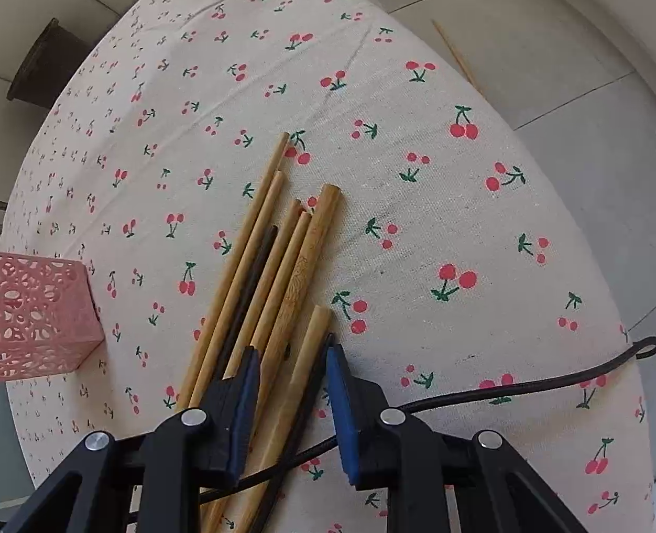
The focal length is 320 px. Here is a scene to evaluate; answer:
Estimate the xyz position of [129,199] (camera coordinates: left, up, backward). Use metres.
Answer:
(0.129, 0.045, -0.180)

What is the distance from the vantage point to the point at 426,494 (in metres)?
0.050

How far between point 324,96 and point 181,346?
0.482 feet

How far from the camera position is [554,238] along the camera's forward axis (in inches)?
4.00

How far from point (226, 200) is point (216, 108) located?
0.062m

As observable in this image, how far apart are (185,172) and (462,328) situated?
160mm

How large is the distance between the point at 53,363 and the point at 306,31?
0.912ft

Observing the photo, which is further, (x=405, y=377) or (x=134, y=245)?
(x=134, y=245)

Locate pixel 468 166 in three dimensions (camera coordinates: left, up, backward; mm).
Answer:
(-57, 40, -117)

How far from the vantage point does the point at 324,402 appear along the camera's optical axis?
12.6cm

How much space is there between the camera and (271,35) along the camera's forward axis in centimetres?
16.0

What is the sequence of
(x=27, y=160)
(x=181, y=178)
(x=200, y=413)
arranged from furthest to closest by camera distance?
(x=27, y=160) > (x=181, y=178) > (x=200, y=413)

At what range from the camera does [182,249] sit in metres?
0.159

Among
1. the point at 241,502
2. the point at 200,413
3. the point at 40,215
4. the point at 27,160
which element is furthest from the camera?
the point at 27,160

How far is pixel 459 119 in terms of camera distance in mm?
120

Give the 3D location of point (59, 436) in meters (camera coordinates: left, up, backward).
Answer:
(0.258, -0.168, -0.199)

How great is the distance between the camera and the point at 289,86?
149mm

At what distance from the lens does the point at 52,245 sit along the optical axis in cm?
22.0

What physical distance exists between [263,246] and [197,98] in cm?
11.3

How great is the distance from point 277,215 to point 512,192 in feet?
0.331

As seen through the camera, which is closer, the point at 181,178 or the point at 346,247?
the point at 346,247

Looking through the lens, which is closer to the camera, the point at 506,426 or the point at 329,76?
the point at 506,426

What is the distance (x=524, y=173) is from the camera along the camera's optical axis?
0.108 m
